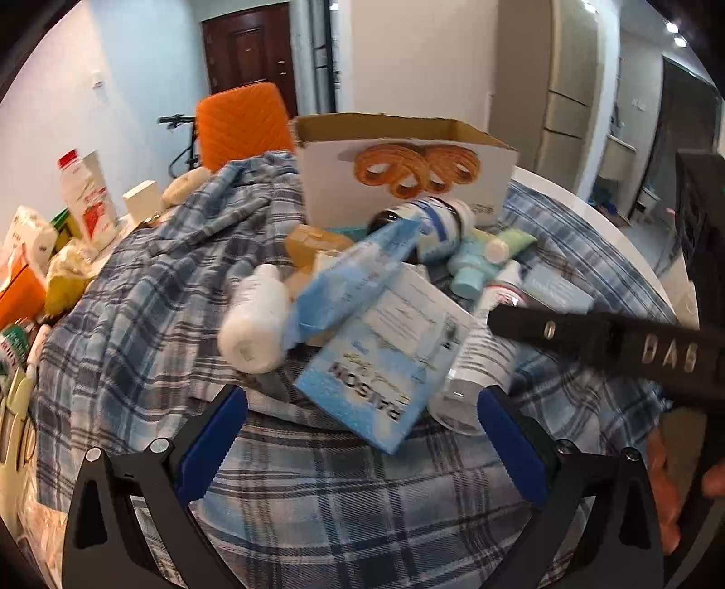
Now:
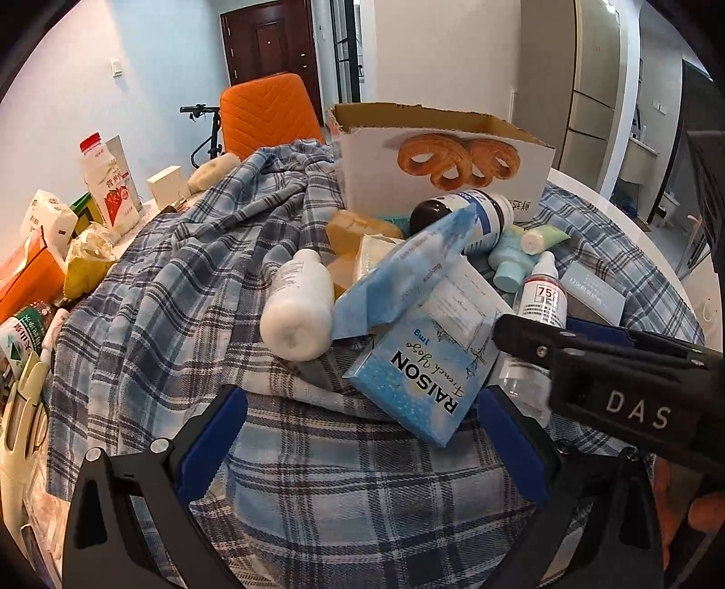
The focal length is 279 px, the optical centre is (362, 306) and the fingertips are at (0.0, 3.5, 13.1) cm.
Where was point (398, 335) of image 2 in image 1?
[336, 346]
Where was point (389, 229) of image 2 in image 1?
[343, 242]
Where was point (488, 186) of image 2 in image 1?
[448, 192]
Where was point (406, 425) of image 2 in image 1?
[354, 432]
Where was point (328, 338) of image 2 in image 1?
[280, 352]
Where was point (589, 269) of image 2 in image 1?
[555, 270]
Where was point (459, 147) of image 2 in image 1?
[416, 155]
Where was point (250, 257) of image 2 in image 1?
[215, 273]
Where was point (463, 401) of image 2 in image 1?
[409, 409]
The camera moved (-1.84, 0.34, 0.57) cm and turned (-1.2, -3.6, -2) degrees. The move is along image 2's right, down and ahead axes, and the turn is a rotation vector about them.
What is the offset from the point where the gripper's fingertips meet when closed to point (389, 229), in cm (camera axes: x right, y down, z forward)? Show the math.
In image 1: (343, 242)
Lens distortion: small
Without the rotation = (343, 242) rotated by (1.2, 3.6, 2) degrees = (363, 236)
Parallax in x = 363 − 389 = -26 px
Pixels from centre = 363 − 362 = 1 px
Depth = (focal length × move right − pixels from centre × move ahead) ÷ parallax = (279 × (-1.84) − 1 × 0.57) ÷ (-26) = (-513.36 − 0.57) ÷ (-26) = -513.93 ÷ (-26) = 19.8 cm
Right of the camera = (x − centre x) × depth ÷ focal length = (389 − 362) × 19.8 ÷ 279 = 1.9 cm
Down from the camera = (y − centre y) × depth ÷ focal length = (229 − 306) × 19.8 ÷ 279 = -5.5 cm
Offset = (right, down, depth) − fingertips = (1.9, -5.5, 19.8) − (0.0, 3.5, 13.1) = (1.9, -9.0, 6.7) cm
Between the fingers? no
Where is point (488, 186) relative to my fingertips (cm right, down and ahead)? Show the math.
In image 1: (448, 192)
Lens distortion: too large to triangulate
Depth ≈ 22.5 cm
Right of the camera ≈ 11.8 cm
Down from the camera ≈ -11.2 cm
Offset = (right, down, depth) − fingertips = (11.8, -11.2, 22.5) − (0.0, 3.5, 13.1) = (11.8, -14.7, 9.4) cm
Between the fingers? no
